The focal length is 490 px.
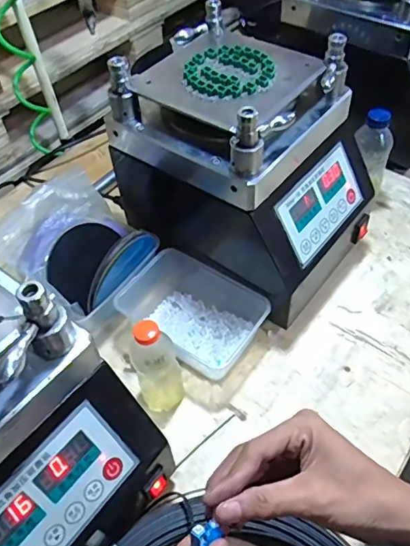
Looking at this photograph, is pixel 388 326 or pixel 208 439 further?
pixel 388 326

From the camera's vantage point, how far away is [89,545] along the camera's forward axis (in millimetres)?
456

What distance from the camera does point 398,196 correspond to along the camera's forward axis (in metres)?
0.831

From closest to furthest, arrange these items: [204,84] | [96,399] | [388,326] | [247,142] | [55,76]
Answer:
[96,399]
[247,142]
[204,84]
[388,326]
[55,76]

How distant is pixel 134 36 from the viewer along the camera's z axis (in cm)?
108.7

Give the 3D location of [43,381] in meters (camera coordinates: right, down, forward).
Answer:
(-0.124, 0.084, 0.378)

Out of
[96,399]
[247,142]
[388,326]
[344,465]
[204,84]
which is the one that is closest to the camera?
[344,465]

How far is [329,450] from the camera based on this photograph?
0.335 m

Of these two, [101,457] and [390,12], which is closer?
[101,457]

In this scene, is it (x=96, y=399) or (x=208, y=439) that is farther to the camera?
(x=208, y=439)

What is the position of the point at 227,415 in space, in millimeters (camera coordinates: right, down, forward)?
(28, 172, 589)

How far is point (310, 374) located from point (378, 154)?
0.352m

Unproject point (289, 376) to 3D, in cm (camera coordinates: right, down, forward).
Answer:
(10.8, 13.1, 62.1)

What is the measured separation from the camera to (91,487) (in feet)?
1.376

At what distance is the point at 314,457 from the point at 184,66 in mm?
448

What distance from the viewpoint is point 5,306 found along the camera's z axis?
373 millimetres

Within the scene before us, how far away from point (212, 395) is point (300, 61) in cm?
41.2

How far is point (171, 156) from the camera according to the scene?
0.554 m

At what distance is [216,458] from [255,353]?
0.145 m

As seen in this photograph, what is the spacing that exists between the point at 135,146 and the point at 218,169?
122 mm

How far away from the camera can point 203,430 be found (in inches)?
22.82

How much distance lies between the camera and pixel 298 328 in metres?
0.663

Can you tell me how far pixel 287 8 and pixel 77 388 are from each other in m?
0.678
